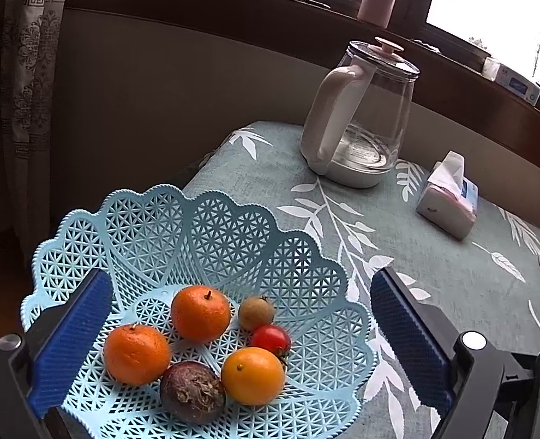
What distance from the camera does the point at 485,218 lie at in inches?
20.89

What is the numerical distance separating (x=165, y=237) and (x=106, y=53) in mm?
675

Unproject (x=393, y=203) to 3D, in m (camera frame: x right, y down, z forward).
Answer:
(0.182, -0.020, 0.473)

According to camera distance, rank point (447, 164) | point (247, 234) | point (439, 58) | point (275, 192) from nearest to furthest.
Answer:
point (247, 234)
point (275, 192)
point (447, 164)
point (439, 58)

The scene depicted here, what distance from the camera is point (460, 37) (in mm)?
633

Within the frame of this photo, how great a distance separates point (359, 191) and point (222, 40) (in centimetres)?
42.7

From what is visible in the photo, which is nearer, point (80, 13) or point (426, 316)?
point (426, 316)

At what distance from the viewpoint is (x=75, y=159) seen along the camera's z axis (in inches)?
34.19

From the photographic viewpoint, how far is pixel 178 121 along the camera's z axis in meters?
0.738

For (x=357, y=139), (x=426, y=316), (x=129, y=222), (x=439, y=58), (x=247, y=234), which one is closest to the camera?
(x=426, y=316)

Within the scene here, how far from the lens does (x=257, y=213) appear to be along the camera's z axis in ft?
0.919

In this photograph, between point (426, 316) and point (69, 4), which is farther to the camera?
point (69, 4)

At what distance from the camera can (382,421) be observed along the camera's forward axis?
214 mm

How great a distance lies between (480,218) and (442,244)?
184 mm

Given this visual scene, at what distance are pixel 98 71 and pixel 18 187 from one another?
1.327 ft

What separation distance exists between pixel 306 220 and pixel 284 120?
0.378 metres

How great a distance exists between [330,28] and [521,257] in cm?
55.7

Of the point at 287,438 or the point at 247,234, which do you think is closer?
the point at 287,438

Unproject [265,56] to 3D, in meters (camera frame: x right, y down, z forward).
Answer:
(-0.005, -0.329, 0.624)

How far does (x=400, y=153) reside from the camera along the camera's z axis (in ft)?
2.202

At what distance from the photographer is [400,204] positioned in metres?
0.477

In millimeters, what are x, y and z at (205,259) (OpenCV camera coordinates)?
(-52, 33, 273)

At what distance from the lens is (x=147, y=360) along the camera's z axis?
166 mm
